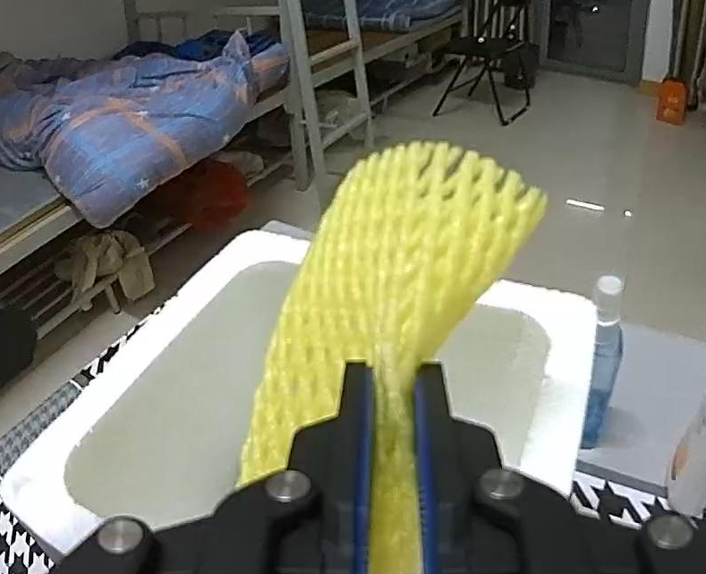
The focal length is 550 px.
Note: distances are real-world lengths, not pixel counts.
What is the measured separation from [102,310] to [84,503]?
1677 mm

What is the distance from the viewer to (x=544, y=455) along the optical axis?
16.0 centimetres

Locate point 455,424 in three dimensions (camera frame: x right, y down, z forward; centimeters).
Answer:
(1.9, 2.6, 10.0)

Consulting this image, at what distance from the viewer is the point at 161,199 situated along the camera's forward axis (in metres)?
1.843

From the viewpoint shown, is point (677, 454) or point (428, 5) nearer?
point (677, 454)

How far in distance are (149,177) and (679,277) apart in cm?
167.1

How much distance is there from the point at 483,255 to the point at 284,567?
0.283ft

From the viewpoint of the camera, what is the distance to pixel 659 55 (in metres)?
2.995

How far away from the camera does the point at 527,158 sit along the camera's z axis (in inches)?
94.08

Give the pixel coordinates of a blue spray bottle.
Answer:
(601, 361)

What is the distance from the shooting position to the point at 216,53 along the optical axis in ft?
5.803

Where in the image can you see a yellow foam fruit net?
(400, 263)

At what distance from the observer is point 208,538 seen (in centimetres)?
7.0

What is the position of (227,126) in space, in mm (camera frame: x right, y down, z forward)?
(-360, -446, 1480)

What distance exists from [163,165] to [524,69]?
249.4 centimetres

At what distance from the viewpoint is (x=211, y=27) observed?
236.9 cm

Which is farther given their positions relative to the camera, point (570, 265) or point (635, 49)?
point (635, 49)

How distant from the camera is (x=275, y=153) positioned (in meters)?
2.333

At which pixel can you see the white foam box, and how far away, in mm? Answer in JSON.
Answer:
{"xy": [557, 397], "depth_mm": 179}
